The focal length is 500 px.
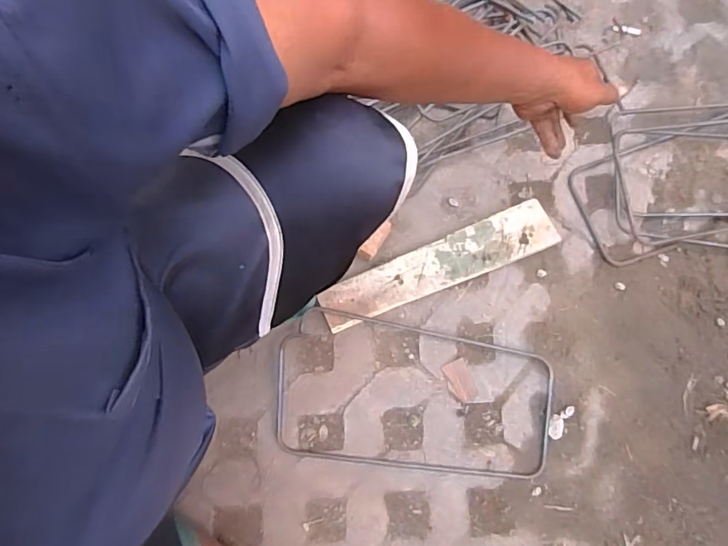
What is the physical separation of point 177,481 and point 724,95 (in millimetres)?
912

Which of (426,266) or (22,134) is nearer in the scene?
(22,134)

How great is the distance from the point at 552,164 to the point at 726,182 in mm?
261

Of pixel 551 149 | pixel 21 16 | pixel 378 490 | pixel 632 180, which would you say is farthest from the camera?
pixel 632 180

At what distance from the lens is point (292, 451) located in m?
0.667

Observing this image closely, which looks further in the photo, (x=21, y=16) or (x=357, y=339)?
(x=357, y=339)

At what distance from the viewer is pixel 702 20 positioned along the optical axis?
790 millimetres

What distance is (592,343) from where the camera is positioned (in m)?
0.685

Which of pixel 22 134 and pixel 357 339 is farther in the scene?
pixel 357 339

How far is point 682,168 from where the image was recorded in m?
0.736

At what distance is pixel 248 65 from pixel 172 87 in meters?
0.041

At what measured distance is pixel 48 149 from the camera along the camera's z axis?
0.637 ft

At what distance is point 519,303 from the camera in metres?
0.705

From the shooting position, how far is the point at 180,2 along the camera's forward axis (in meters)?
0.219

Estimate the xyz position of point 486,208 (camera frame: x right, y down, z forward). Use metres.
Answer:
(0.182, -0.095, 0.738)

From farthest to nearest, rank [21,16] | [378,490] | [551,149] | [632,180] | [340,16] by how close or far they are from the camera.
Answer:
[632,180] > [378,490] > [551,149] > [340,16] > [21,16]

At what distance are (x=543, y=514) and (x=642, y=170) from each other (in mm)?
512

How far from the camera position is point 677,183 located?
28.84 inches

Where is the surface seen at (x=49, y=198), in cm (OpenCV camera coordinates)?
(-12.7, -3.0, 21.1)

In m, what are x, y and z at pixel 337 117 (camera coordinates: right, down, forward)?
(-0.019, -0.112, 0.363)

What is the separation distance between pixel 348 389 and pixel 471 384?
0.549 feet

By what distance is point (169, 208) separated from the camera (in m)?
0.384

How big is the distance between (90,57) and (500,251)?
591 mm
